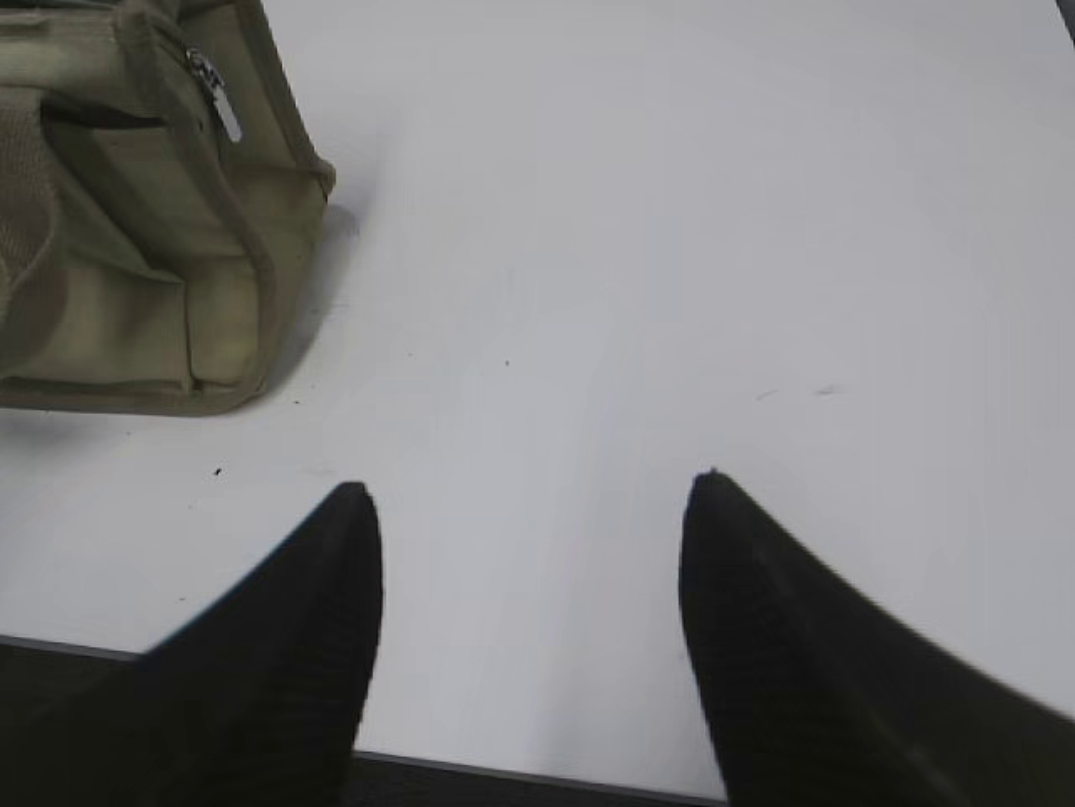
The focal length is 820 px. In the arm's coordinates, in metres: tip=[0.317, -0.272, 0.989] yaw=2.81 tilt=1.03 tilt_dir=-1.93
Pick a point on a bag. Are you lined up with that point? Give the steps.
Bag: at (150, 253)
Where the gripper would land if lowered vertically: (501, 793)
Error right in the image ~ -0.162 m
Error up in the image ~ 0.217 m
Image right, in the arm's axes = (cos(yaw), sin(yaw)) = (cos(2.81), sin(2.81)) = (-0.946, 0.326)
Image up, in the arm's axes = (-sin(yaw), cos(yaw)) = (-0.326, -0.946)
Move = error right * image right + error up * image up = -0.162 * (-0.946, 0.326) + 0.217 * (-0.326, -0.946) = (0.083, -0.258) m
Goal = tip + move = (0.317, -0.272) + (0.083, -0.258) = (0.400, -0.530) m
Length of the move = sqrt(0.083**2 + (-0.258)**2) = 0.271 m
Lined up (within 0.02 m)? 0.271 >= 0.02, so no
